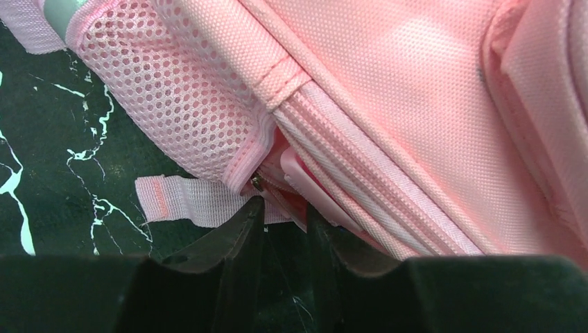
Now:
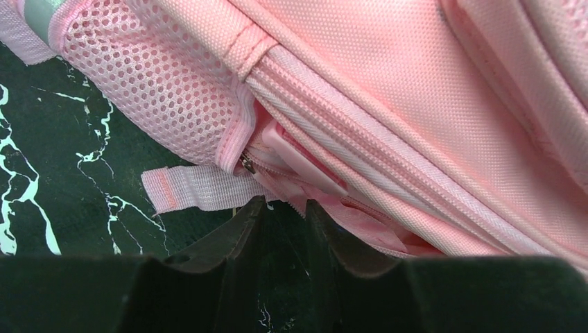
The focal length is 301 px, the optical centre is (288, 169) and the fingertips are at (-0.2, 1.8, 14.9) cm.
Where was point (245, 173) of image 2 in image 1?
[251, 193]
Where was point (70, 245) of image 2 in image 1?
[46, 246]
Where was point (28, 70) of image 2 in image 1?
[28, 57]
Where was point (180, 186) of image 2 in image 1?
[175, 196]
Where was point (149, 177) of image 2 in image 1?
[143, 184]
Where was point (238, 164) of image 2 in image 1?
[247, 184]
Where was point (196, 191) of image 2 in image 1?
[191, 205]
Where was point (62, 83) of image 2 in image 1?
[63, 75]
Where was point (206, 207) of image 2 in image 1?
[200, 222]
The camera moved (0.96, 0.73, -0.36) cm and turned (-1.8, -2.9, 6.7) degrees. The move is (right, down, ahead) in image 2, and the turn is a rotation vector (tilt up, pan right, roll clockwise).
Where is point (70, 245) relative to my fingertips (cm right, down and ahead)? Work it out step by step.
In image 1: (46, 246)
Lens distortion: small
Corrected for the turn = (46, 246) rotated by (1.8, 2.9, -6.7) degrees = (81, 259)
Shift in y = 259 - 245 = 14 px
Pixels from centre = 259 - 169 = 90 px
Depth = (focal length * move down - pixels from centre * move ahead) / shift = (301 * 0.73 - 90 * (-0.36)) / 14 = (219.73 - (-32.4)) / 14 = 252.13 / 14 = 18.0 cm
Right of the camera: about -13.3 cm
Down from the camera: about 4.7 cm
From the fingertips = (right, down, depth) - fingertips = (-13.3, 4.7, 18.0) - (-0.2, 1.8, 14.9) = (-13.1, 2.9, 3.1) cm
Would closing now pinch that exact spot? no
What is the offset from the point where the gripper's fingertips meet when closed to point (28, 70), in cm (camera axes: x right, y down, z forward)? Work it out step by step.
In image 1: (28, 57)
Lens distortion: small
Corrected for the turn = (28, 57) rotated by (1.8, 2.9, -6.7) degrees = (40, 81)
Shift in x = 40 - 28 = 12 px
Pixels from centre = 40 - 288 = -248 px
Depth = (focal length * move right - pixels from centre * move ahead) / shift = (301 * 0.96 - (-248) * (-0.36)) / 12 = (288.96 - 89.28) / 12 = 199.68 / 12 = 16.6 cm
Right of the camera: about -14.6 cm
Down from the camera: about -5.6 cm
From the fingertips = (right, down, depth) - fingertips = (-14.6, -5.6, 16.6) - (-0.2, 1.8, 14.9) = (-14.4, -7.4, 1.7) cm
Would closing now pinch that exact spot? no
